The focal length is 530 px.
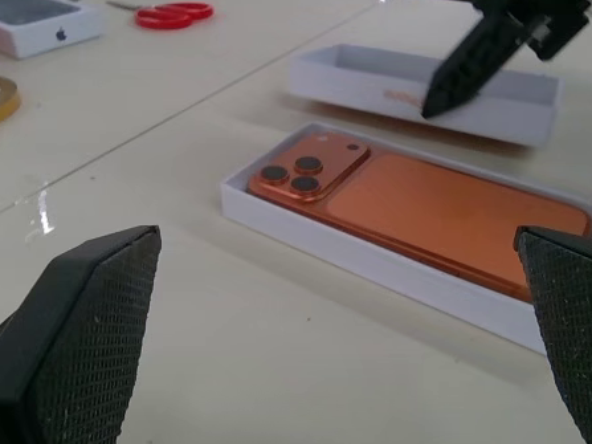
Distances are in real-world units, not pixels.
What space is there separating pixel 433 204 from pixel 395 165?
0.039 m

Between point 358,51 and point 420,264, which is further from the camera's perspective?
point 358,51

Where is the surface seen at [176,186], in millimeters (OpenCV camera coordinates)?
(-68, -21, 299)

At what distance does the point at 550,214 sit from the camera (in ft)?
0.810

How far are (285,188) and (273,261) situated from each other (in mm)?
38

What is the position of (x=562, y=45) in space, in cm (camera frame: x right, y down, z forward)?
(15.2, -10.1, 29.2)

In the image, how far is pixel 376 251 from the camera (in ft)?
0.741

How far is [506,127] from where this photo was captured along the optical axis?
0.312m

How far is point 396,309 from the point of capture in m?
0.224

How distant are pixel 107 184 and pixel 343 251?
5.83 inches

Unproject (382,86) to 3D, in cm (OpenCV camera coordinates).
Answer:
(5.6, -8.9, 33.8)

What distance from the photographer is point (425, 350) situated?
0.206 m

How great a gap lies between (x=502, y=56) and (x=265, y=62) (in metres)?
0.234

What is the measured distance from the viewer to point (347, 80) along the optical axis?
0.349 metres

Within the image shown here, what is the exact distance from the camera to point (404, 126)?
35.5cm

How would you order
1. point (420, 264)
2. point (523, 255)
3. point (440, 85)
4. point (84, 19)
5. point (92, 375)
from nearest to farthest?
point (92, 375) → point (523, 255) → point (420, 264) → point (440, 85) → point (84, 19)

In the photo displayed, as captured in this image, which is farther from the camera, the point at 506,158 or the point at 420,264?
the point at 506,158

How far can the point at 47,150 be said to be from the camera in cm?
33.2

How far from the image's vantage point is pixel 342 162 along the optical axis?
0.917ft

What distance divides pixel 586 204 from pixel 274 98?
230 millimetres

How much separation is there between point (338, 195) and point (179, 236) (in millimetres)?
82

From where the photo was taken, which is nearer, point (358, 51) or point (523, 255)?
point (523, 255)

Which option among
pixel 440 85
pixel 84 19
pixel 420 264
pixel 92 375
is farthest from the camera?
pixel 84 19
